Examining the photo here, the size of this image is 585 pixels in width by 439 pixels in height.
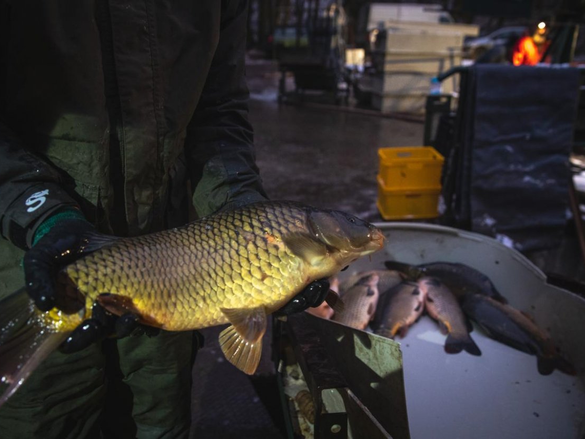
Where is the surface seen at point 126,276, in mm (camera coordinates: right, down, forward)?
(-441, 151, 1301)

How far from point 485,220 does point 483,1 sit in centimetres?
613

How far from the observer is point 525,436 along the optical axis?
6.96 ft

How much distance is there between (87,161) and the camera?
4.78 feet

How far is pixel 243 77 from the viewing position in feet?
6.50

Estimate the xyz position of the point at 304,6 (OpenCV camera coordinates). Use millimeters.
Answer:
(276, -5119, 11902)

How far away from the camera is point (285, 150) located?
6839 millimetres

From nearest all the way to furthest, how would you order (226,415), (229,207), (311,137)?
1. (229,207)
2. (226,415)
3. (311,137)

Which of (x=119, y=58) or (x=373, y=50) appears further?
(x=373, y=50)

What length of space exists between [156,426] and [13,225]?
977mm

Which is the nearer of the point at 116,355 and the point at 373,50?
the point at 116,355

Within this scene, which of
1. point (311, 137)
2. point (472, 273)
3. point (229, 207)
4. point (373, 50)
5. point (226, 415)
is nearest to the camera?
point (229, 207)

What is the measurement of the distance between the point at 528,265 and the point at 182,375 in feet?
6.62

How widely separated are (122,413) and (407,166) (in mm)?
2747

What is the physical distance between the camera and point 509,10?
28.3 ft

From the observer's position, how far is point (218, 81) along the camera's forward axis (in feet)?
6.19

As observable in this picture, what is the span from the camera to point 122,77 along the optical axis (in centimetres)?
146

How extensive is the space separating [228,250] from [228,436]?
1282mm

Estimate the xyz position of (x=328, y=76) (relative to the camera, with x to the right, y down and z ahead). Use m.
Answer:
(0.79, -3.16, 10.94)

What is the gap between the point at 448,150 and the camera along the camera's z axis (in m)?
4.12

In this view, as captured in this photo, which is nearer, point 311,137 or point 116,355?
point 116,355

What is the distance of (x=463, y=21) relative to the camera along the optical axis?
71.7 feet

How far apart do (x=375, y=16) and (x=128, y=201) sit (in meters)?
15.9
